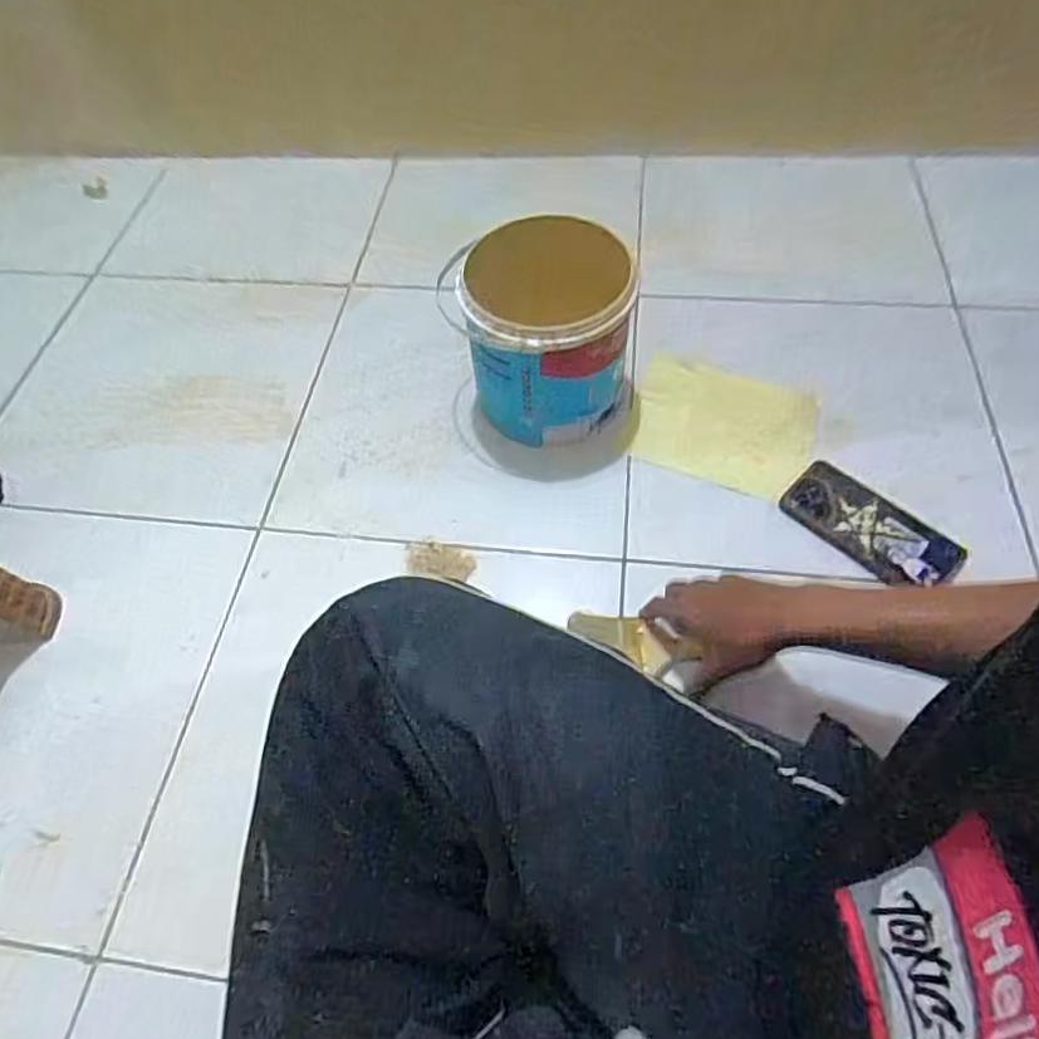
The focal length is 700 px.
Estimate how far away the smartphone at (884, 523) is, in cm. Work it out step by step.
Edge pixels: (792, 482), (950, 581)
Real span across the line of sight ≈ 19.6 cm
Apparent span = √((950 − 792)² + (581 − 482)²) = 186 px
Depth = focal length × real span / apparent span = 700 × 19.6 / 186 = 73.8 cm
